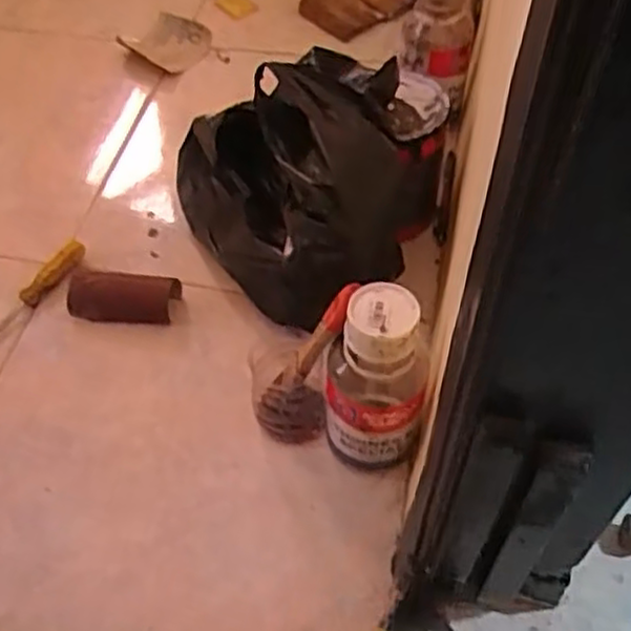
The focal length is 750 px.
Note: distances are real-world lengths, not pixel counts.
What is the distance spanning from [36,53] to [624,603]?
948 millimetres

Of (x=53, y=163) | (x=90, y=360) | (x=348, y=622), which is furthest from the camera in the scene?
(x=53, y=163)

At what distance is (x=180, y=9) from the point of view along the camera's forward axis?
1041 mm

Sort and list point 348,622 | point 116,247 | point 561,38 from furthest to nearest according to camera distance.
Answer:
point 116,247, point 348,622, point 561,38

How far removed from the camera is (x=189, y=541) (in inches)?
22.74

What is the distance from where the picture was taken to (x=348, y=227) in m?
0.615

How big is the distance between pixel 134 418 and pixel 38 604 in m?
0.168

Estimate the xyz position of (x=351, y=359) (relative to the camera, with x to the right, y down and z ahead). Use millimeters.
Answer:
(24, 31, 524)

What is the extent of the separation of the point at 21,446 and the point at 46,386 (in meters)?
0.061

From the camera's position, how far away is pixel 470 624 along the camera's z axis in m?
0.525

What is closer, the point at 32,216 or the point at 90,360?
the point at 90,360

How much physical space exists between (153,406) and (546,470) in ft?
1.275

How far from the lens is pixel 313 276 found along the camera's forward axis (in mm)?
648

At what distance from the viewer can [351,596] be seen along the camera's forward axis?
0.552 meters

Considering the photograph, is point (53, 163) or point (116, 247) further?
point (53, 163)

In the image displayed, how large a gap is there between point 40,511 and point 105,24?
0.711m

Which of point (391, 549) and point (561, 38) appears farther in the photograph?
point (391, 549)

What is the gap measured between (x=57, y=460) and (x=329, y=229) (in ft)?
0.982

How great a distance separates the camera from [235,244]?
2.312 ft

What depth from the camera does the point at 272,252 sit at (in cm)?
68.3

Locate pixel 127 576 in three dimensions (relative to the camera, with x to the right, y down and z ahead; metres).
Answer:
(-0.143, 0.199, 0.557)

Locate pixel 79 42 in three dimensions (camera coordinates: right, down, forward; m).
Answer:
(-0.318, -0.366, 1.018)

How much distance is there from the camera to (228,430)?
64.1 cm
